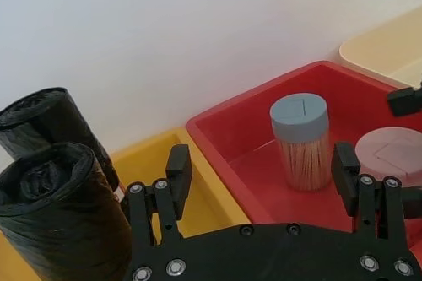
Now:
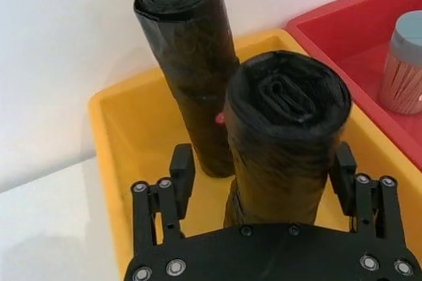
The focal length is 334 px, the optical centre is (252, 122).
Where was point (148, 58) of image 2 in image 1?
hidden
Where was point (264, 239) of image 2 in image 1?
on the gripper
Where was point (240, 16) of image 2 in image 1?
[138, 121]
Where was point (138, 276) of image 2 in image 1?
on the gripper
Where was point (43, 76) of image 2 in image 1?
out of view
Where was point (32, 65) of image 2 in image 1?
out of view
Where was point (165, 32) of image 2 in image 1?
[9, 140]
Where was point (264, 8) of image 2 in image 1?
[161, 112]
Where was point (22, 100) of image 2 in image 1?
out of view
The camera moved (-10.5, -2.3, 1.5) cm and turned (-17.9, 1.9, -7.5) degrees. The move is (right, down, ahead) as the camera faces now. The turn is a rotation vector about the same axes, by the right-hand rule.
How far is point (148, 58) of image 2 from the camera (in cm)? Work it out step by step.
Same point in image 1: hidden, so can't triangulate
Depth by eye ≈ 28.3 cm
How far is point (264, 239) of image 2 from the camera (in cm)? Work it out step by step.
Same point in image 1: it moves with the camera, so can't triangulate
Depth by eye ≈ 11.4 cm
